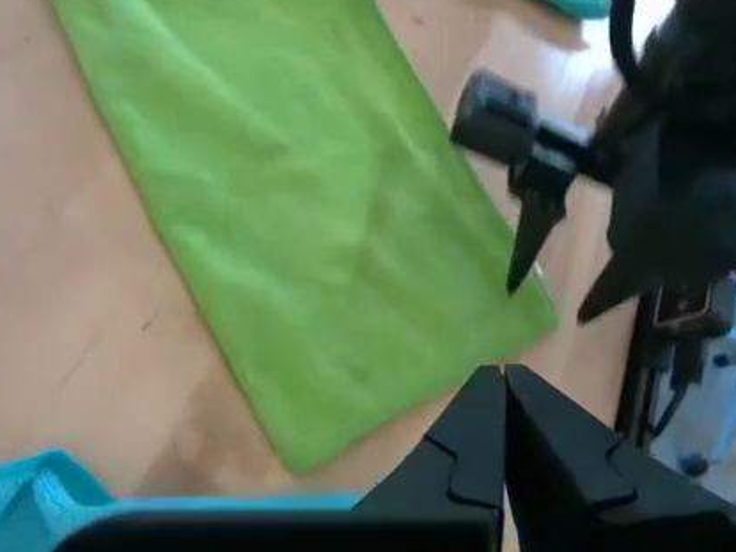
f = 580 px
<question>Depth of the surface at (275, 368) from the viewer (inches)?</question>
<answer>11.6in.</answer>
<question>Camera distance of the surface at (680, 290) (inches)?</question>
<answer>14.8in.</answer>
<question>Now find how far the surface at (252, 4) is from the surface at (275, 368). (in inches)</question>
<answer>9.0in.</answer>
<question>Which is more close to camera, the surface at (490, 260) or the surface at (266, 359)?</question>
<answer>The surface at (266, 359).</answer>
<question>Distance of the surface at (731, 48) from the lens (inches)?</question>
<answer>8.1in.</answer>
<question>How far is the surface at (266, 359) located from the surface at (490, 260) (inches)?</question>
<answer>6.2in.</answer>
